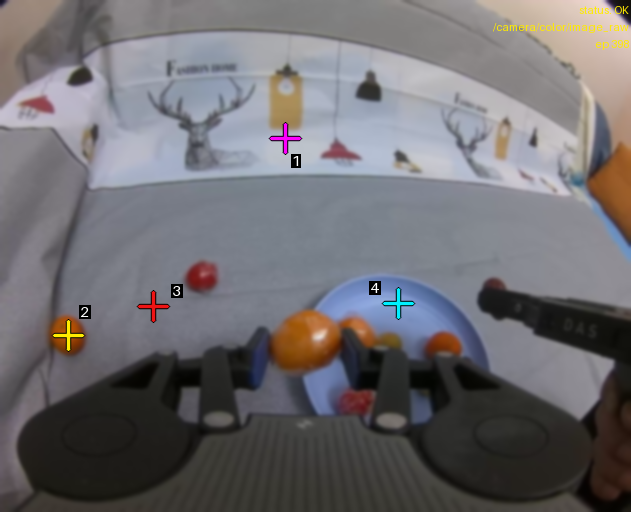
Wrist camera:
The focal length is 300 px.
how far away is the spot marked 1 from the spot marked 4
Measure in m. approximately 0.360 meters
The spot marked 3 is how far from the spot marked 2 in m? approximately 0.098 meters
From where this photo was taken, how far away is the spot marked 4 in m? approximately 0.318 meters
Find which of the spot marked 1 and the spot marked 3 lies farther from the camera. the spot marked 1
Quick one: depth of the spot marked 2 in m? approximately 0.202 meters
